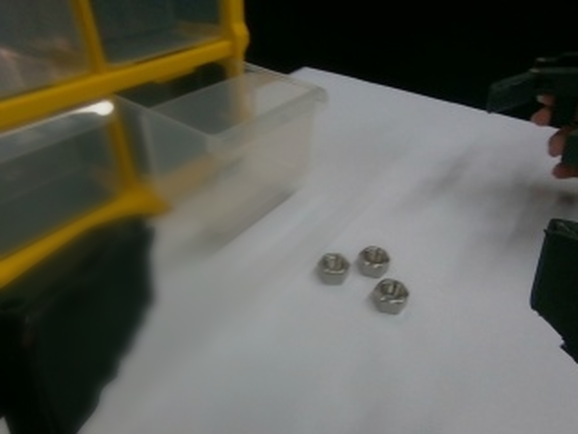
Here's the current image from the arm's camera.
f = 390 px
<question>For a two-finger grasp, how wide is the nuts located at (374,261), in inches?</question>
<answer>That'd be about 1.0 in.</answer>
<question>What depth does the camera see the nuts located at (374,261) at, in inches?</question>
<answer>That's 11.8 in.</answer>
